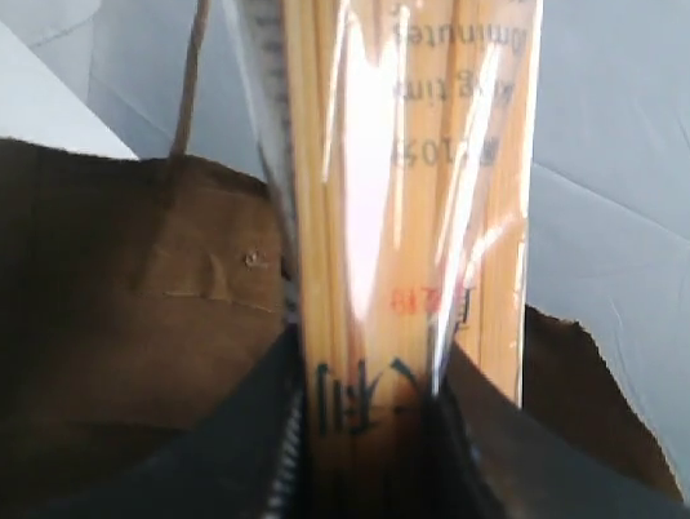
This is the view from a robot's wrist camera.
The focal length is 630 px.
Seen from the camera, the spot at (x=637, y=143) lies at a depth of 21.7 inches.
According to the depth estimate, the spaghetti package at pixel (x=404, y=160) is 3.8 inches from the camera.
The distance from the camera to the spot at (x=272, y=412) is 3.3 inches.
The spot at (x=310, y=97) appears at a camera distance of 3.6 inches.
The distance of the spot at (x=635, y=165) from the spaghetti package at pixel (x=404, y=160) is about 20.9 inches.
